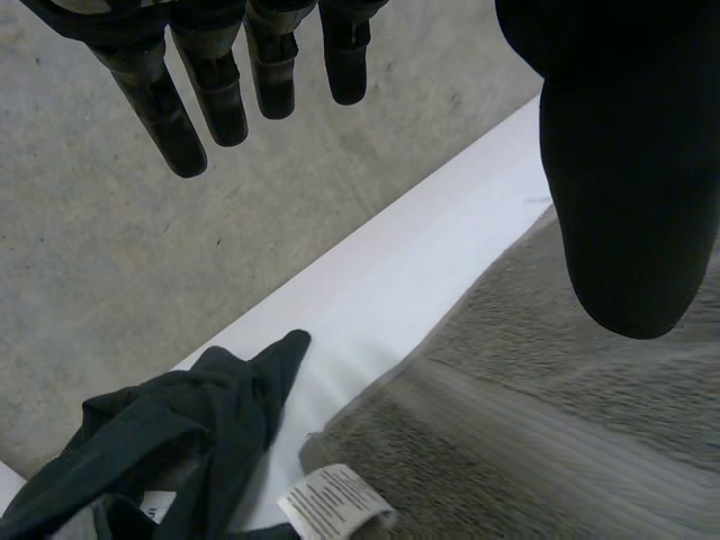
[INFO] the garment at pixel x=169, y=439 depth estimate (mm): 232
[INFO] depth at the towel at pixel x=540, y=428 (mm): 202
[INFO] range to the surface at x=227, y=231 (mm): 593
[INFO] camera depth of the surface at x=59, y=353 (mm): 538
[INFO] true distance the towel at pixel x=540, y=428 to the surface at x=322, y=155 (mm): 507
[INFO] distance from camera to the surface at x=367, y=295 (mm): 429
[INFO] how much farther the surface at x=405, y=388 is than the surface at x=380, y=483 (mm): 53
